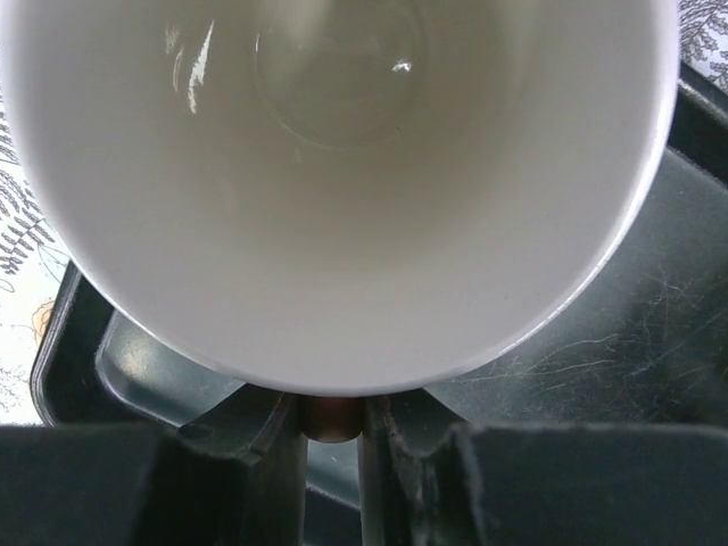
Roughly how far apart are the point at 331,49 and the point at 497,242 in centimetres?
8.7

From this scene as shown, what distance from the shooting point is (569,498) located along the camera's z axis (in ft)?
0.103

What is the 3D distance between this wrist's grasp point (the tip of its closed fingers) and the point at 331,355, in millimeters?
65

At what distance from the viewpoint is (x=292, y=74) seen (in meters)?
0.143

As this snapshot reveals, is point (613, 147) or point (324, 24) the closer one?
point (613, 147)

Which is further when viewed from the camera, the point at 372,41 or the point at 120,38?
the point at 372,41

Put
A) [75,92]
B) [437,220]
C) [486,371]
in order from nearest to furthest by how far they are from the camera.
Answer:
[75,92] < [437,220] < [486,371]

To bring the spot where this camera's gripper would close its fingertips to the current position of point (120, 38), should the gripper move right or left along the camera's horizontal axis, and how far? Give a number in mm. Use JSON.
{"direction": "left", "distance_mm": 31}

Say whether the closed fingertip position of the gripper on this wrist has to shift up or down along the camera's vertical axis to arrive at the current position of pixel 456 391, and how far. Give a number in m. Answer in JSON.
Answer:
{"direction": "down", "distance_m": 0.032}

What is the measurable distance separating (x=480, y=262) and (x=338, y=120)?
8.0 centimetres

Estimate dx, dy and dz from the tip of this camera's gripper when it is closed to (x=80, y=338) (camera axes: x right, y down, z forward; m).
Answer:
(-0.106, 0.007, 0.044)

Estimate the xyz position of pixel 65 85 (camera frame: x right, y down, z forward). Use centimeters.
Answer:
(-4.3, -2.7, 6.8)

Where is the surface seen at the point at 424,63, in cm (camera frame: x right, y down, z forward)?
(1.7, -5.8, 13.8)

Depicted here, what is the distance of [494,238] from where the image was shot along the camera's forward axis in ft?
0.294

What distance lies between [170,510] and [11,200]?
7.61 inches

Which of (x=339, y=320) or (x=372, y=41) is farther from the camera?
(x=372, y=41)

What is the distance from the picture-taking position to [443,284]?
0.090m

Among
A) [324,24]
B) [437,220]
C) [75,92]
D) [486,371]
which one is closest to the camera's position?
[75,92]

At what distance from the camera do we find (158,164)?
0.088 metres

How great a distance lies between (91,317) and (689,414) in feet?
0.841

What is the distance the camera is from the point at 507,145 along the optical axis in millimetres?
96

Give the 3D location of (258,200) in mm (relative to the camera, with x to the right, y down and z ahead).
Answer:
(-24, -17, 112)

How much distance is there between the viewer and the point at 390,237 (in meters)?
0.106

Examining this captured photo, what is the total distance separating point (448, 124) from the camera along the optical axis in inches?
4.77

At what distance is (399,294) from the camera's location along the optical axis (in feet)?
0.303

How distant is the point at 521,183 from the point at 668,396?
6.89 inches

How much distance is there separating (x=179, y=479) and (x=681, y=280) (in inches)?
8.03
